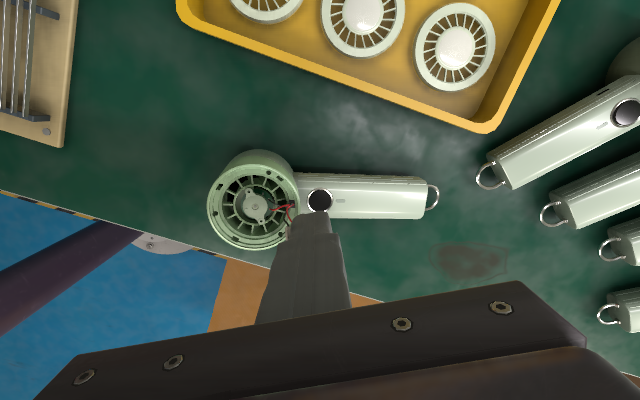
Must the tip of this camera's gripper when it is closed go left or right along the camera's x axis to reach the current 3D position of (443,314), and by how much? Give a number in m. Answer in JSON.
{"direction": "right", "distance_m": 0.030}

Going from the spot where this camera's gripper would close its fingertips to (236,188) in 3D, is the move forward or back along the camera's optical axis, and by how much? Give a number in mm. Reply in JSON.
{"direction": "forward", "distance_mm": 47}

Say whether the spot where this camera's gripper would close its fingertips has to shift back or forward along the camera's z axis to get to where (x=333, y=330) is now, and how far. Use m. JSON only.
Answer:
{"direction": "back", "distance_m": 0.118}

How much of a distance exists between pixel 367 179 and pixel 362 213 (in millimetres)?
27

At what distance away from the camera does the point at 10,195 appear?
40.63 inches

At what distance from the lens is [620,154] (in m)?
0.263

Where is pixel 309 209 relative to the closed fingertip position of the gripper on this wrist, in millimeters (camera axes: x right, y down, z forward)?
(-4, -11, 47)

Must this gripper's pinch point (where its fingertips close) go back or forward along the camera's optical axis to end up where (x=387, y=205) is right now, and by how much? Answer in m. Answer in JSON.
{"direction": "forward", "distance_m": 0.055}

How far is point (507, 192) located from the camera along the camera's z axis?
271 mm

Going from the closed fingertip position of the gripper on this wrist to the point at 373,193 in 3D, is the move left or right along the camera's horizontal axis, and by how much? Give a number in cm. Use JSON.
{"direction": "right", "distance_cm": 4.5}

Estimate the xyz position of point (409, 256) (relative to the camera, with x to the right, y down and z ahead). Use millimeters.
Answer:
(84, 53, 287)

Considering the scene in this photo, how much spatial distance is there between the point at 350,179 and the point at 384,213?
0.039 metres

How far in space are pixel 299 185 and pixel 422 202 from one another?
99 mm

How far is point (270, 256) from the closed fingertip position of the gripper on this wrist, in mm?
114

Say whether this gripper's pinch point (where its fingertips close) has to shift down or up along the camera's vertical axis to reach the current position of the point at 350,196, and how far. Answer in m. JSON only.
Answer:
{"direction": "up", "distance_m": 0.021}

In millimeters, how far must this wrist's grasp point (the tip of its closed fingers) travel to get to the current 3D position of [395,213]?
87

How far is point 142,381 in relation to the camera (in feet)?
0.208

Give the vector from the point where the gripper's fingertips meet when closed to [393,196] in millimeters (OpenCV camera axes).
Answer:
(61, -21, 53)

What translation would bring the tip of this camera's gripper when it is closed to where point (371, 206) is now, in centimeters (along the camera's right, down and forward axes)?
(4.4, -1.4, 5.3)

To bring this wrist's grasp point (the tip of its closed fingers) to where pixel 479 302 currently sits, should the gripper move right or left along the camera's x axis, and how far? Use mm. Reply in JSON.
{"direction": "right", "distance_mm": 38}
